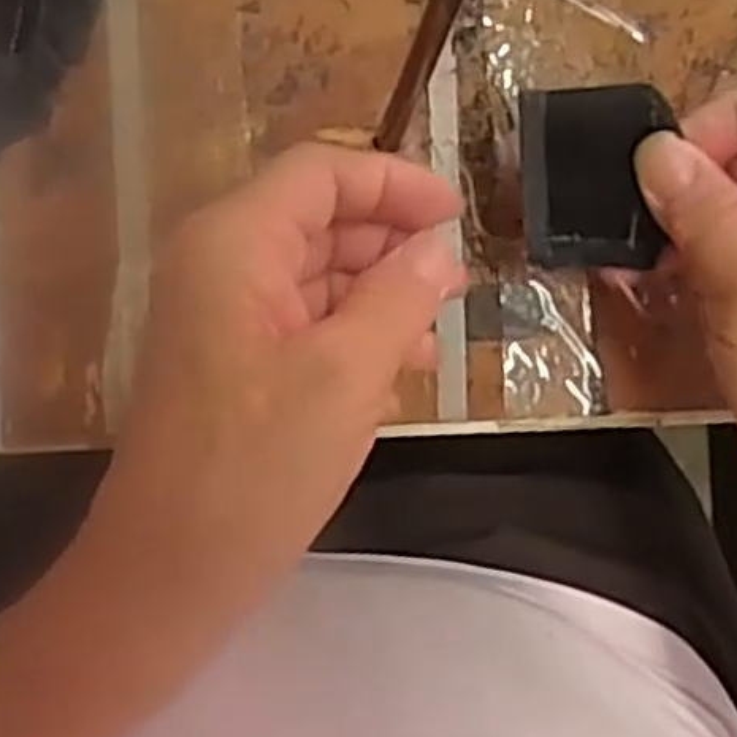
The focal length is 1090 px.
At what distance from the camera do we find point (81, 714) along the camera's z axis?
21.4 centimetres

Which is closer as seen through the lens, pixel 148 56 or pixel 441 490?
pixel 148 56

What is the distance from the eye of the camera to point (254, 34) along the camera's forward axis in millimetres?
337

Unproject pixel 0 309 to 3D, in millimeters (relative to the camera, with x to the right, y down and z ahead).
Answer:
(-114, -18, 340)

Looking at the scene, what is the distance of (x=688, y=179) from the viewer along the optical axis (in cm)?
28.1

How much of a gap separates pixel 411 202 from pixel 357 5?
104 mm

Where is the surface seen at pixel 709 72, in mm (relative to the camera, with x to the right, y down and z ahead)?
(112, -97, 350)

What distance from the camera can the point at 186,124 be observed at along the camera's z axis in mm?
336

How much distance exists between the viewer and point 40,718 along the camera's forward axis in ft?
0.708

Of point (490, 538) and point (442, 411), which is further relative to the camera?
point (490, 538)

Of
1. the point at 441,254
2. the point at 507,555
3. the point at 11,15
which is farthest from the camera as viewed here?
the point at 507,555

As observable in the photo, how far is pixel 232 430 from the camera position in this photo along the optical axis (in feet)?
0.705

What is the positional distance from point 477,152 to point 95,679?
0.202 metres

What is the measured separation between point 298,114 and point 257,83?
0.64 inches

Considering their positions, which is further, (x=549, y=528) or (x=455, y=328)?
(x=549, y=528)

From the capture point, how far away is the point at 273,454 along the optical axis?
0.214 metres

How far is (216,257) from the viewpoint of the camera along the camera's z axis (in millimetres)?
225

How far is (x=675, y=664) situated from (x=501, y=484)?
91 millimetres

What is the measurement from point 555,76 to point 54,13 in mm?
158

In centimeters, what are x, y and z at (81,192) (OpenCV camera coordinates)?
(-8.8, -5.4, 33.5)

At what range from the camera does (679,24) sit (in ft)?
1.145

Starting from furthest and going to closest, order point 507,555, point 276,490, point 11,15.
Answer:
point 507,555 → point 11,15 → point 276,490

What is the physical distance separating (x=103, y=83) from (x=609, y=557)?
0.258 m
